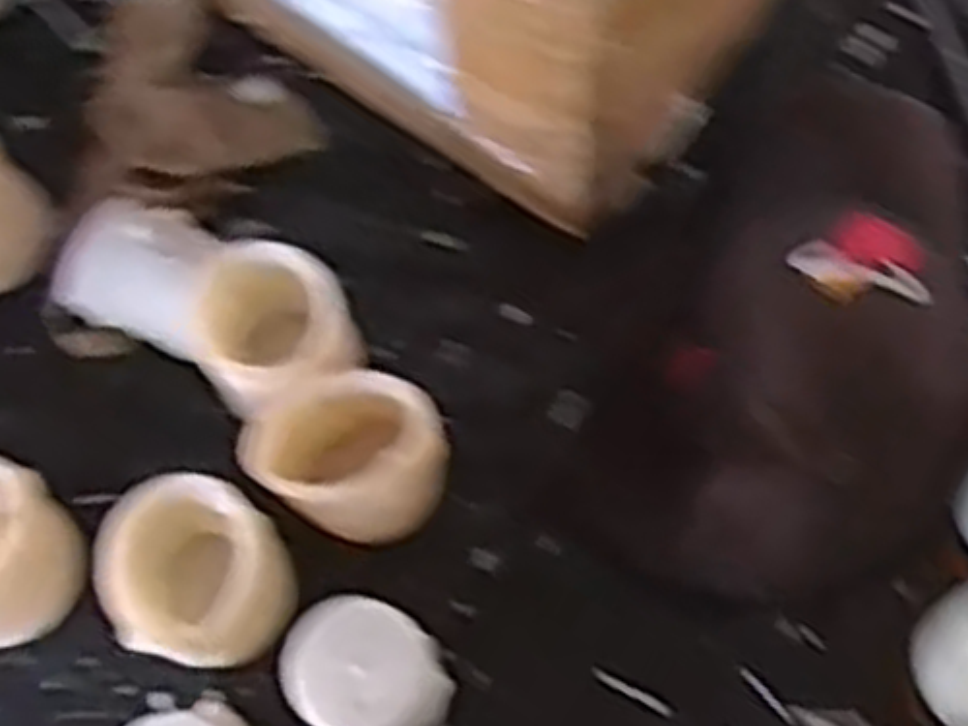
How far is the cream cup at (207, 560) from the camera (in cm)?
62.8
